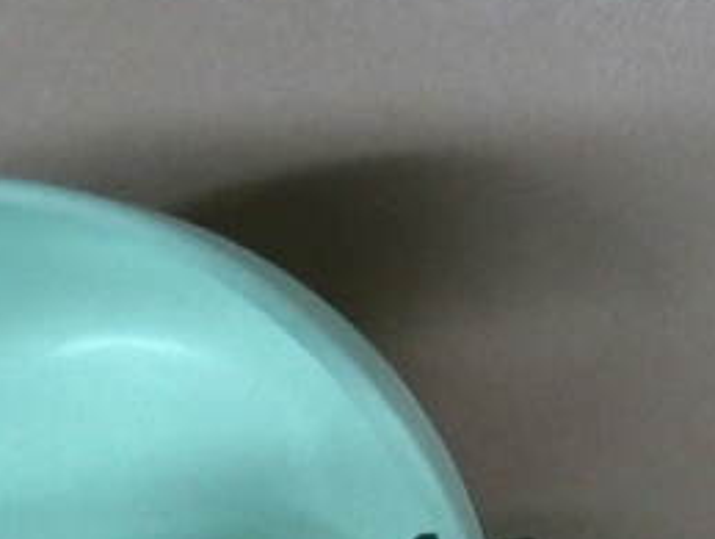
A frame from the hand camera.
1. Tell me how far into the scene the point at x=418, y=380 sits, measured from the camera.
182 mm
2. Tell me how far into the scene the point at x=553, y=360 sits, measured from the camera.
177 mm
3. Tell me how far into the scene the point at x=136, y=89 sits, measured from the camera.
179 mm
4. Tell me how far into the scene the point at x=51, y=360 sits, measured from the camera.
188 mm
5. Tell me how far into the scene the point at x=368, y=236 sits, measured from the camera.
178 mm
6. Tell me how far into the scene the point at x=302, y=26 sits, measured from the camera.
173 mm
